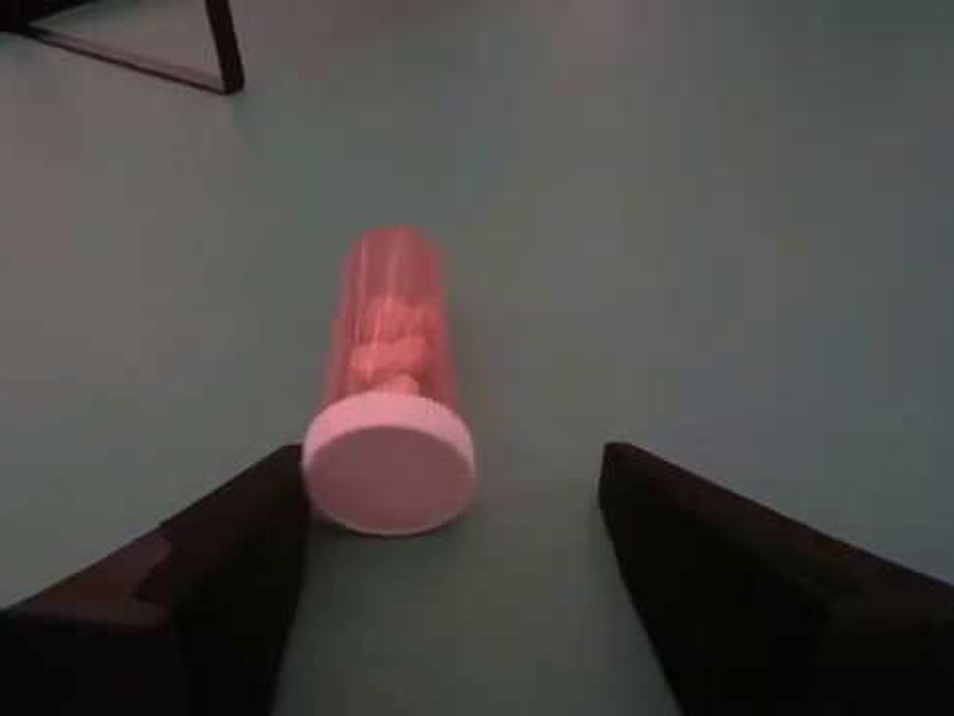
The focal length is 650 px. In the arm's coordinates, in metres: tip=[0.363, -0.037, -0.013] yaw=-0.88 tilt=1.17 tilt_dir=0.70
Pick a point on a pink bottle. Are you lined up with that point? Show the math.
Pink bottle: pixel (392, 388)
Going straight down, the gripper lands at: (458, 476)
Gap right in the picture ~ -0.010 m
Gap up in the picture ~ 0.002 m
Picture right, in the arm's axes = (cos(yaw), sin(yaw)) = (cos(-0.88), sin(-0.88)) = (0.637, -0.771)
Picture up, in the arm's axes = (-sin(yaw), cos(yaw)) = (0.771, 0.637)
Move = gap right * picture right + gap up * picture up = -0.010 * (0.637, -0.771) + 0.002 * (0.771, 0.637) = (-0.005, 0.009) m
Goal = tip + move = (0.363, -0.037) + (-0.005, 0.009) = (0.358, -0.028) m
Distance to move = sqrt((-0.005)**2 + 0.009**2) = 0.010 m
Lined up (within 0.02 m)? 0.010 < 0.02, so yes
